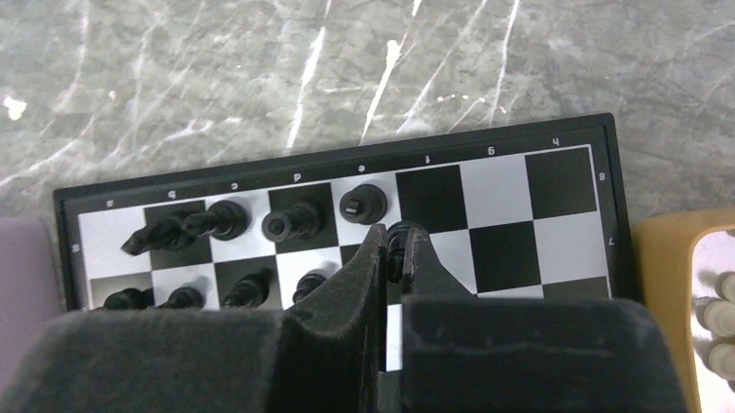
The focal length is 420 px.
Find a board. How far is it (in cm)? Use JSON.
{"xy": [511, 191], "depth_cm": 20.5}
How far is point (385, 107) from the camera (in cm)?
22.3
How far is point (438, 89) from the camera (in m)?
0.223
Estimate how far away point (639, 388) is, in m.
0.030
